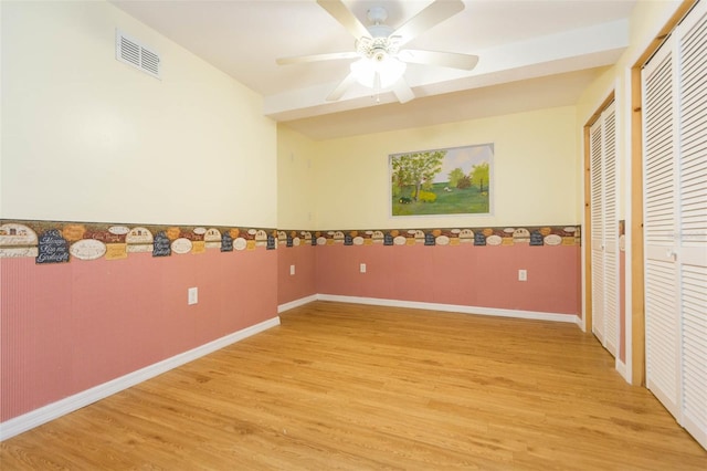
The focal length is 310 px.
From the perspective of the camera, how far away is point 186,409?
67.7 inches

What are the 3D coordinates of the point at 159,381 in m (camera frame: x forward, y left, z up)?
(2.05, 1.28, -0.96)

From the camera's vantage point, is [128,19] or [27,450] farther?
[128,19]

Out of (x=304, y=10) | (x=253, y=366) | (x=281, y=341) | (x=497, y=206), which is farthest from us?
(x=497, y=206)

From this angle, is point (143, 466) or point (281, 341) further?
point (281, 341)

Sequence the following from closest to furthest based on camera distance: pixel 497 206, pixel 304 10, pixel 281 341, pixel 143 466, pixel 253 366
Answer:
1. pixel 143 466
2. pixel 304 10
3. pixel 253 366
4. pixel 281 341
5. pixel 497 206

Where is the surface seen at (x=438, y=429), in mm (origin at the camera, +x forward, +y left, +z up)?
(1519, -413, -947)

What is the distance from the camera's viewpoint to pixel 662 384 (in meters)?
1.68

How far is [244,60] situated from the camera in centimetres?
249

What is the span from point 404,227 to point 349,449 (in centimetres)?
301

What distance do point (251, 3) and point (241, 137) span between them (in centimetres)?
121

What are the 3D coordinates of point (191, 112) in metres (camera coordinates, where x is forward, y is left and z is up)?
(2.41, 1.26, 0.96)

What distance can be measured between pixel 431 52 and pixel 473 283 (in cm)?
272

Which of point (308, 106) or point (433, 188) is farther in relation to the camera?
point (433, 188)

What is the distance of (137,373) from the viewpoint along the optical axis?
6.64ft

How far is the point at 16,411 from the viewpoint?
150cm

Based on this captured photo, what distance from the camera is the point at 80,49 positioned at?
68.9 inches

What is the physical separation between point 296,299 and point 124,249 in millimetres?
2445

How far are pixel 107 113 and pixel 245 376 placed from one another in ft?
6.15

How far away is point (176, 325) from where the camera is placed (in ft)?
7.52

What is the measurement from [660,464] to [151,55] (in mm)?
3497

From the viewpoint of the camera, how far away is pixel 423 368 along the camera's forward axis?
2.22m

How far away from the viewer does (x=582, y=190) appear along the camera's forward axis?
10.1 ft
